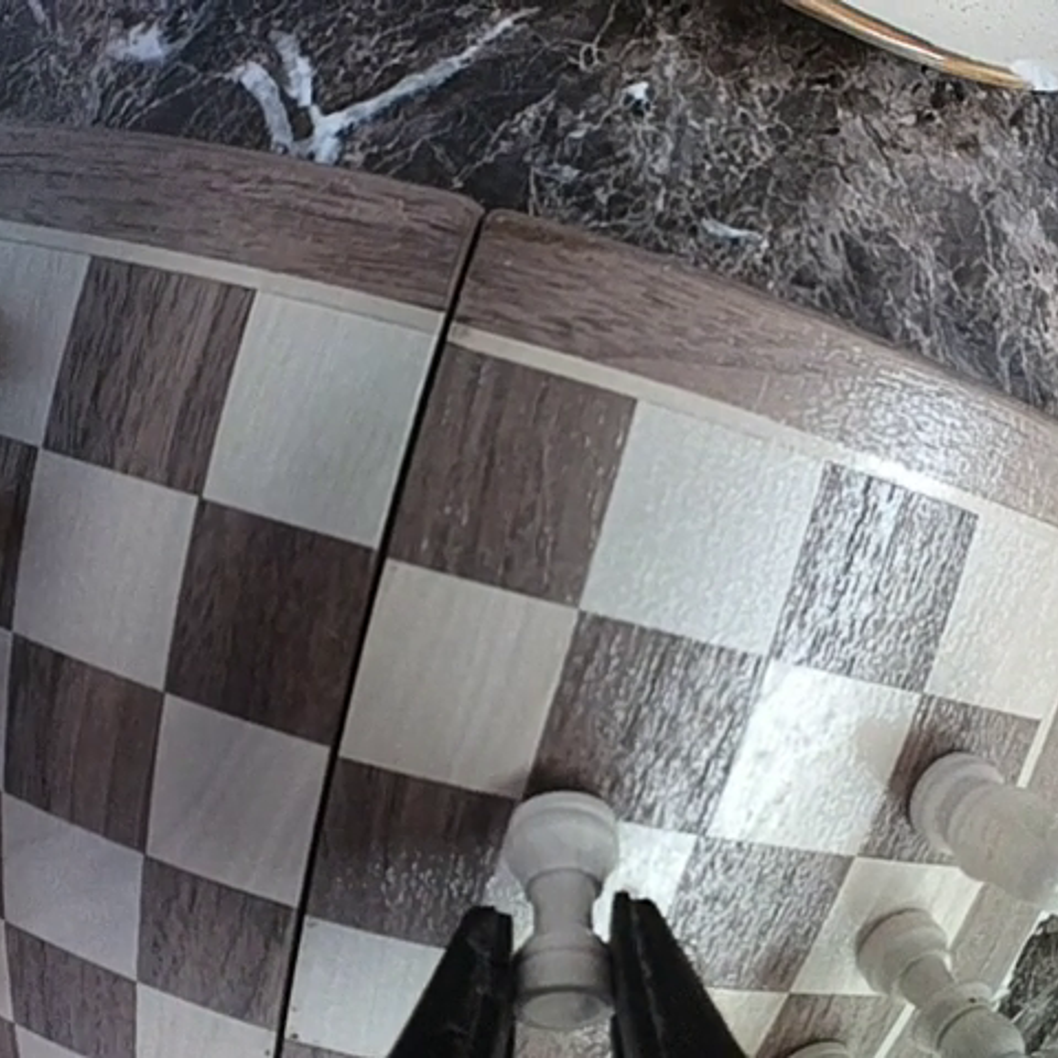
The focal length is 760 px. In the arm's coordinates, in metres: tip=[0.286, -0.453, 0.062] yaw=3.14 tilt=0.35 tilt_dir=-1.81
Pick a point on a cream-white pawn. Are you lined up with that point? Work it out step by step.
Cream-white pawn: pixel (560, 836)
Spot straight below the gripper: (563, 932)
Offset right in the picture ≈ 0.000 m
Offset up in the picture ≈ 0.011 m
Picture right, in the arm's axes = (cos(yaw), sin(yaw)) = (cos(3.14), sin(3.14)) = (-1.000, 0.002)
Picture up, in the arm's axes = (-sin(yaw), cos(yaw)) = (-0.002, -1.000)
Move = offset right * picture right + offset up * picture up = 0.000 * (-1.000, 0.002) + 0.011 * (-0.002, -1.000) = (0.000, -0.011) m
New position = tip + move = (0.286, -0.453) + (0.000, -0.011) = (0.286, -0.464) m
Distance to move = sqrt(0.000^2 + (-0.011)^2) = 0.011 m
Lined up (within 0.02 m)? 0.011 < 0.02, so yes
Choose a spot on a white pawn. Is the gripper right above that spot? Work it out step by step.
White pawn: pixel (1001, 836)
Spot straight below the gripper: (563, 932)
Offset right in the picture ≈ 0.065 m
Offset up in the picture ≈ 0.008 m
Picture right, in the arm's axes = (cos(yaw), sin(yaw)) = (cos(3.14), sin(3.14)) = (-1.000, 0.002)
Picture up, in the arm's axes = (-sin(yaw), cos(yaw)) = (-0.002, -1.000)
Move = offset right * picture right + offset up * picture up = 0.065 * (-1.000, 0.002) + 0.008 * (-0.002, -1.000) = (-0.065, -0.008) m
New position = tip + move = (0.286, -0.453) + (-0.065, -0.008) = (0.221, -0.461) m
Distance to move = sqrt((-0.065)^2 + (-0.008)^2) = 0.065 m
Lined up (within 0.02 m)? 0.065 >= 0.02, so no
